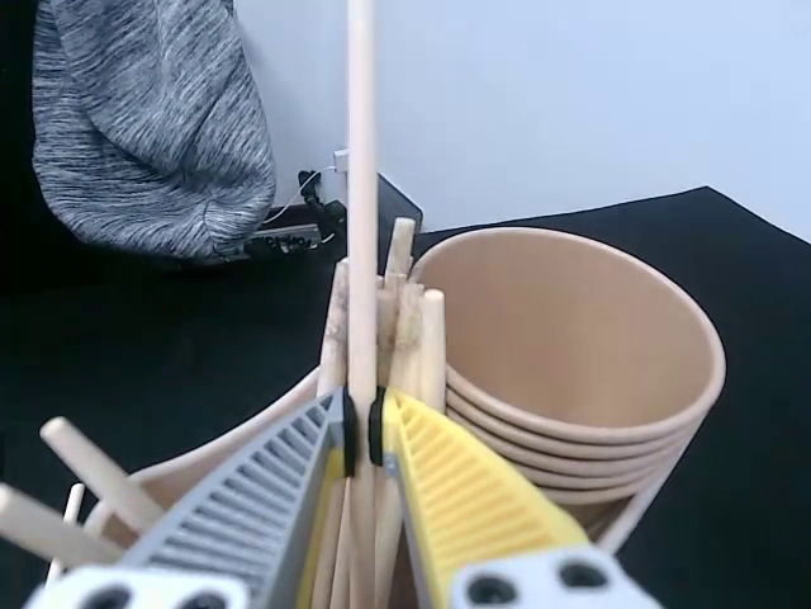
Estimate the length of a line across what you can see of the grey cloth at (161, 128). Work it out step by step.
Real span ≈ 16.3 cm
Endpoints: (36, 128), (266, 128)
Span in the image = 266 - 36 = 230 px
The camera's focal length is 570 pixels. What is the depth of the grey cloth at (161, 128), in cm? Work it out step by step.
Depth = focal length × real span / span in the image = 570 × 16.3 / 230 = 40.4 cm
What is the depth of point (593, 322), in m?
0.178
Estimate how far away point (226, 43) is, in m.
0.376
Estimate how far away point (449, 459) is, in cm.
10.2
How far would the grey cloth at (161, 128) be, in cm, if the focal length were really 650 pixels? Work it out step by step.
Depth = focal length × real span / span in the image = 650 × 16.3 / 230 = 46.1 cm
